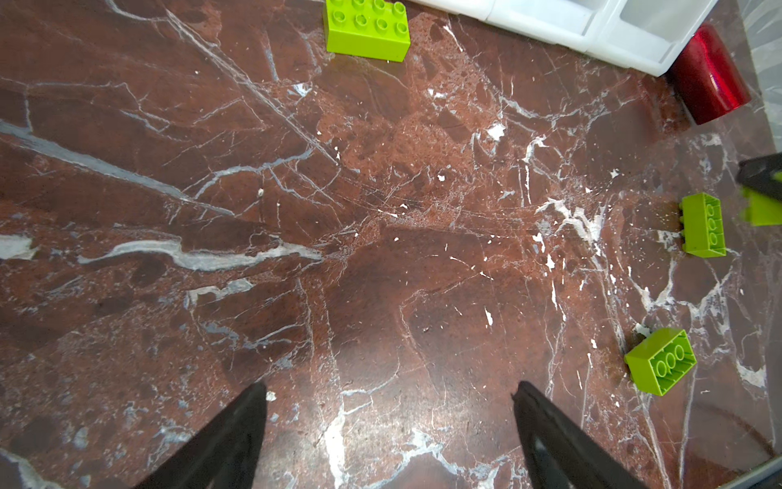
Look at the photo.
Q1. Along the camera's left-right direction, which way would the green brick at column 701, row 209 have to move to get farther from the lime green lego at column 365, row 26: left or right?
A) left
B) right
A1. B) right

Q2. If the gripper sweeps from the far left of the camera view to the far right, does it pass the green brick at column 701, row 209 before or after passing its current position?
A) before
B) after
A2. B) after

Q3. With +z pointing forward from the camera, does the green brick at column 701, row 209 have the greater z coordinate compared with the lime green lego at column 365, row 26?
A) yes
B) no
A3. A) yes

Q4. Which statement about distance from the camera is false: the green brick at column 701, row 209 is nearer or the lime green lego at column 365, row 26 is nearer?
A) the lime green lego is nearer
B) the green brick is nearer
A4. B) the green brick is nearer

